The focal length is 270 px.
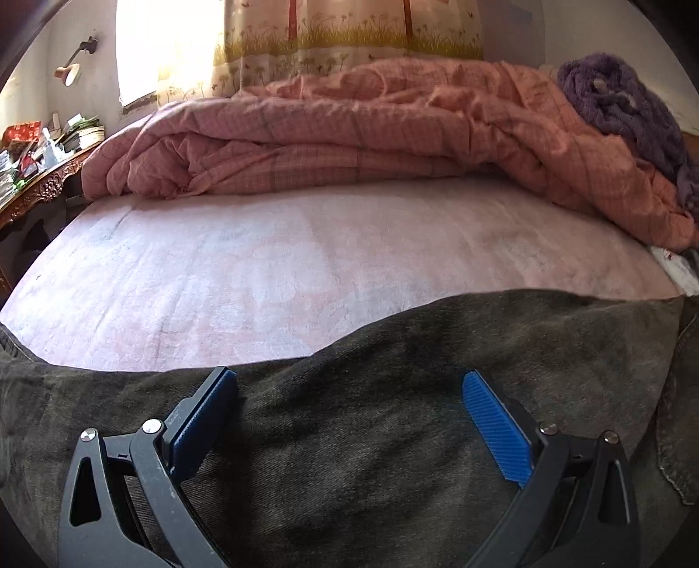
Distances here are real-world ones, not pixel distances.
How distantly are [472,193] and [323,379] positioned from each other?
338 mm

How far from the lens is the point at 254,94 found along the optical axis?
1.520 ft

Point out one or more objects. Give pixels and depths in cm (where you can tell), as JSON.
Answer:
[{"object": "dark grey-green pants", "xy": [358, 436], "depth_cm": 9.5}, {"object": "rumpled pink quilt", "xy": [371, 127], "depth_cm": 30.5}, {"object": "pink bed sheet", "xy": [284, 262], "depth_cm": 21.4}, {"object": "cluttered desk", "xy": [39, 174]}]

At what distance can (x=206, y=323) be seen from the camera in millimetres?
167

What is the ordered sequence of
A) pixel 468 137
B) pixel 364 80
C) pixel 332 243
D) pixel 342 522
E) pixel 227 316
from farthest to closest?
1. pixel 364 80
2. pixel 468 137
3. pixel 332 243
4. pixel 227 316
5. pixel 342 522

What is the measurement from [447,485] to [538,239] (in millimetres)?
275

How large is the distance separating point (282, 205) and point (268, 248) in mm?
94

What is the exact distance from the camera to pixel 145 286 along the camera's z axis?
7.95 inches

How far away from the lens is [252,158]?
32.9 cm

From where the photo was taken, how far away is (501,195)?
33.4cm

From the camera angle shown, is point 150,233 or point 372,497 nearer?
point 372,497

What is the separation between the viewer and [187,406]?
7.6cm

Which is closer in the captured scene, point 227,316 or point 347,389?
point 347,389

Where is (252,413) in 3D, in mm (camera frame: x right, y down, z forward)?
(-40, 51, 99)

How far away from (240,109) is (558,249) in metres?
0.453

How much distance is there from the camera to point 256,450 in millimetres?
89

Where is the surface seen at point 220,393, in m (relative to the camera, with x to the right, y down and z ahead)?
(-0.051, 0.040, 0.093)

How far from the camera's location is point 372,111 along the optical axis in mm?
299
